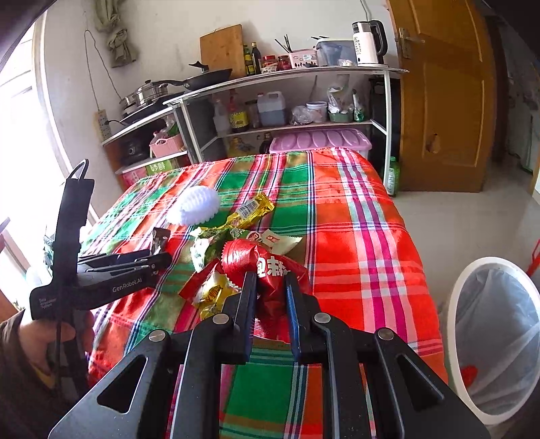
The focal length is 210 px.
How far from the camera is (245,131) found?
1181mm

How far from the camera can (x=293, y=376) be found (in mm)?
115

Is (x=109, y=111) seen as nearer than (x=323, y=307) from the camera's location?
No

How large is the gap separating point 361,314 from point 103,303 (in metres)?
0.199

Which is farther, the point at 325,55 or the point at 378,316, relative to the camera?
the point at 325,55

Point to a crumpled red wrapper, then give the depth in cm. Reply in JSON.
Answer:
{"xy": [266, 263], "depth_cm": 11.4}

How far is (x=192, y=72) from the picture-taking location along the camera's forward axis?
3.528 ft

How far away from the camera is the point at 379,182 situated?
286mm

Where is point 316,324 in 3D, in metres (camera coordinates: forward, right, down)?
(0.074, 0.019, 0.038)

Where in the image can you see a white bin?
[496, 337]

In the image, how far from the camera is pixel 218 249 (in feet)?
0.560

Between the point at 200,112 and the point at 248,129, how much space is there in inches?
12.58

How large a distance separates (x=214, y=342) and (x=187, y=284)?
0.122m

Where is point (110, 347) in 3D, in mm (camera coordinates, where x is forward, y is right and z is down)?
(141, -164, 125)

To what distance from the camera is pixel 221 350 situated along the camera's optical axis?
6.5 cm

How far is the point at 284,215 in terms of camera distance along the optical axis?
257 millimetres

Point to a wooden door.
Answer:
(445, 101)

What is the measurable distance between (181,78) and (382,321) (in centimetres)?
165.0

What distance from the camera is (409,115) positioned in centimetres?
78.5

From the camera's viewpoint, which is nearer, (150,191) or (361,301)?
(361,301)
